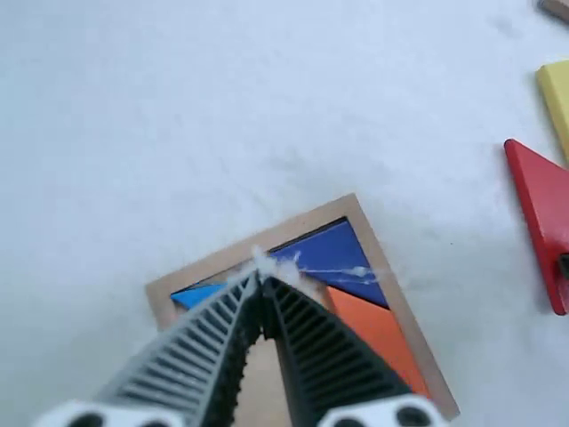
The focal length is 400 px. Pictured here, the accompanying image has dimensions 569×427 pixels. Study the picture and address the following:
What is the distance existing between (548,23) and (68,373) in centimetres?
32.3

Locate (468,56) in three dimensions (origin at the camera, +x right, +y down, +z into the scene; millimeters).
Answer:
(103, -88, 226)

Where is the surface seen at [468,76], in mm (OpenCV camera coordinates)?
(102, -76, 224)

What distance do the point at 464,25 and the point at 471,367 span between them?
0.19 meters

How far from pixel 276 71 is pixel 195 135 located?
58mm

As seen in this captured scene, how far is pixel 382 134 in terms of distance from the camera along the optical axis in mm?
220

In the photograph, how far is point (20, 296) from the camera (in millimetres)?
211

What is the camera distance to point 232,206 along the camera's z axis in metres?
0.22

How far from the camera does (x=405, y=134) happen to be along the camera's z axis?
0.720 feet

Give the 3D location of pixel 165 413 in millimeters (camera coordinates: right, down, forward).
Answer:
(-22, 37, 75)

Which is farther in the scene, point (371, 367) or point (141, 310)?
point (141, 310)

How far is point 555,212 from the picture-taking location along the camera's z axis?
204 millimetres

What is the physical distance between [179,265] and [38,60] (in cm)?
14.4

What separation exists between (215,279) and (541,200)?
0.562 ft

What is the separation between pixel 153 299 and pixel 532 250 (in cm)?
19.6

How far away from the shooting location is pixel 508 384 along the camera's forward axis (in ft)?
0.66

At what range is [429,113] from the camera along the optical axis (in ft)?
0.72

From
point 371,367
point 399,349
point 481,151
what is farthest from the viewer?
point 481,151

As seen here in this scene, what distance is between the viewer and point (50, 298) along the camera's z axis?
0.21m

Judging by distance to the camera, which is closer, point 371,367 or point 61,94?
point 371,367

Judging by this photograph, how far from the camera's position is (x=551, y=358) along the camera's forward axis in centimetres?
20.1

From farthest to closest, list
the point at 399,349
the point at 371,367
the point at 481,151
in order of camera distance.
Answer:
the point at 481,151 → the point at 399,349 → the point at 371,367
